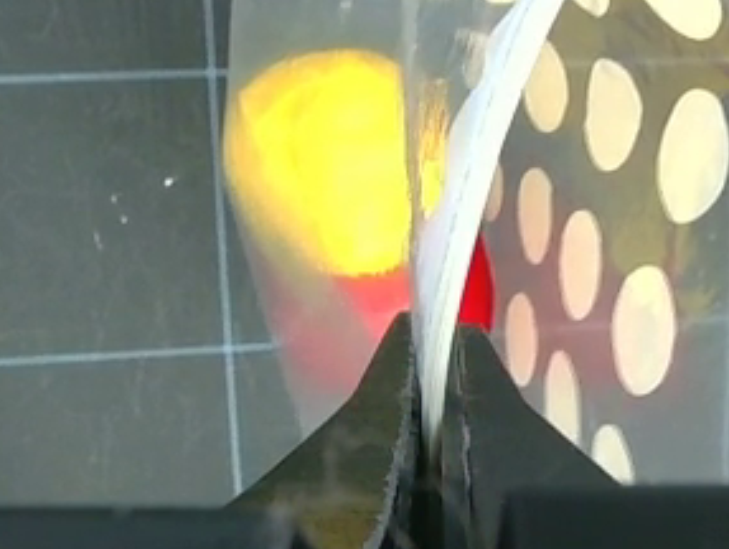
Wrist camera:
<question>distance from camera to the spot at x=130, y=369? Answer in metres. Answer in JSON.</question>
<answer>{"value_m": 0.40}</answer>
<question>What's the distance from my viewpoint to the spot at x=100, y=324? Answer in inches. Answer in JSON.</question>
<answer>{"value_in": 16}</answer>
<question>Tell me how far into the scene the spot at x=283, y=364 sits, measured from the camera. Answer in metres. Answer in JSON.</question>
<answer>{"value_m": 0.41}</answer>
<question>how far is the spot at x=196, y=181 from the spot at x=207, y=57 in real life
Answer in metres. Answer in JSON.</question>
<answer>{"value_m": 0.05}</answer>
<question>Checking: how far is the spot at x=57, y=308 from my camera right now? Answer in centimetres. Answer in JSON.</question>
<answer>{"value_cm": 40}</answer>
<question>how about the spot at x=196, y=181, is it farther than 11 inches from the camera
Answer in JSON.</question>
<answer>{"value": true}</answer>
